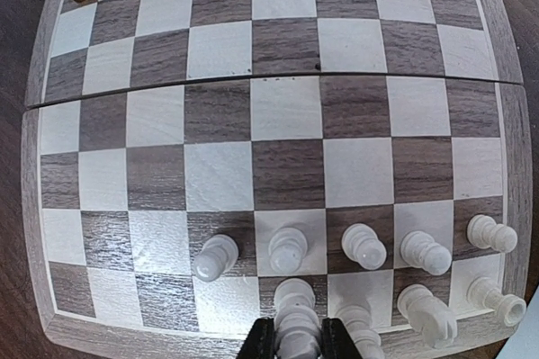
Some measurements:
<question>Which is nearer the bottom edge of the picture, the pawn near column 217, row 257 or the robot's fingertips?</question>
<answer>The robot's fingertips.</answer>
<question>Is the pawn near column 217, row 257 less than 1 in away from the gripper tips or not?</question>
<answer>No.</answer>
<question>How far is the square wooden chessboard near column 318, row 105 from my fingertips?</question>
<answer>0.091 m.</answer>
